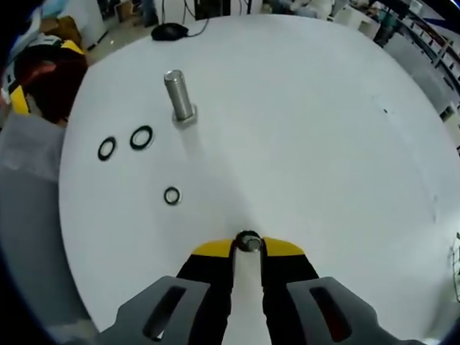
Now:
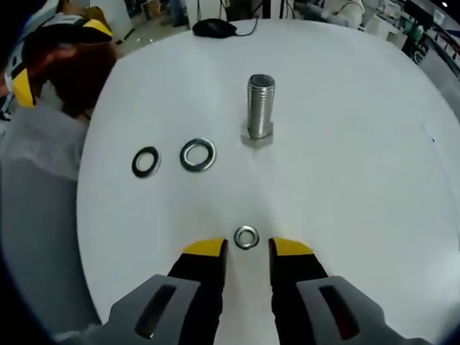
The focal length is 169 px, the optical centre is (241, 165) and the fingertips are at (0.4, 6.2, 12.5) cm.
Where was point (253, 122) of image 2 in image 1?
[178, 111]
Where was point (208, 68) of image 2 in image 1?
[158, 69]
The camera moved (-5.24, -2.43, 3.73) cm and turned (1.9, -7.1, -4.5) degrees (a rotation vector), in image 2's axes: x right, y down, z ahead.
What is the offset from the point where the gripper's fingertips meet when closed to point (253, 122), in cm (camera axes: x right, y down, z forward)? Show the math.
Match in image 1: (178, 111)
Lens distortion: too large to triangulate
Estimated depth ≈ 13.5 cm
Right of the camera = (x − centre x) × depth ÷ focal length = (253 − 241) × 13.5 ÷ 169 = 1.0 cm
Down from the camera = (y − centre y) × depth ÷ focal length = (122 − 165) × 13.5 ÷ 169 = -3.4 cm
Offset = (right, down, depth) − fingertips = (1.0, -3.4, 13.5) − (0.4, 6.2, 12.5) = (0.6, -9.6, 1.0) cm
Would closing now pinch that exact spot? no
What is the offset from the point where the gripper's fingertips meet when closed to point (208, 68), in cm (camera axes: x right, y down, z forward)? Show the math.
Match in image 1: (158, 69)
Lens distortion: too large to triangulate
Estimated depth ≈ 22.2 cm
Right of the camera ≈ -5.1 cm
Down from the camera ≈ -14.7 cm
Offset = (right, down, depth) − fingertips = (-5.1, -14.7, 22.2) − (0.4, 6.2, 12.5) = (-5.5, -20.9, 9.7) cm
Would closing now pinch that exact spot? no
